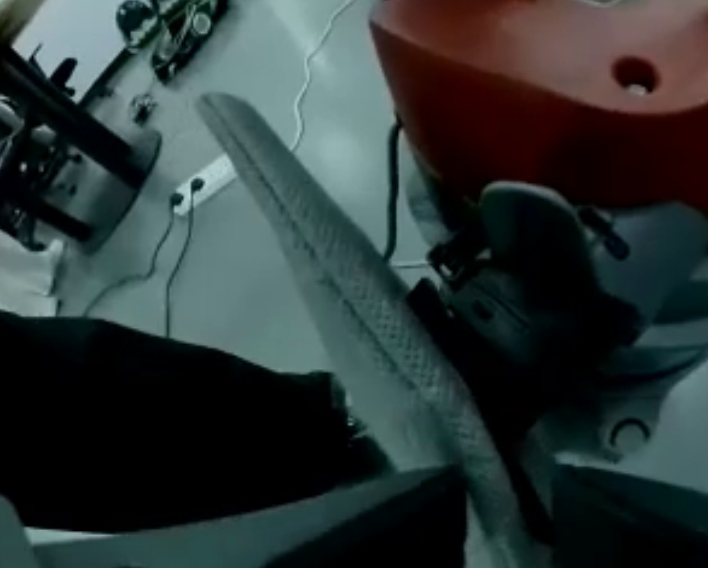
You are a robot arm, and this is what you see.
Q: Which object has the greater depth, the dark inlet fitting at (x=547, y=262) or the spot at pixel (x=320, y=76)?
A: the spot at pixel (x=320, y=76)
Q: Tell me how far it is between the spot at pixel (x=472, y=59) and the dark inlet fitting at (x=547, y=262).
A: 6.9 cm
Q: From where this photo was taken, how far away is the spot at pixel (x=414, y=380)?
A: 11.1 cm
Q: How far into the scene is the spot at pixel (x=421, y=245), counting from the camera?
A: 62.3 cm
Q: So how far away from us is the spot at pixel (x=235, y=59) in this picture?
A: 148.3 cm
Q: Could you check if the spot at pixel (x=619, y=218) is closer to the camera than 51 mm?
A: no
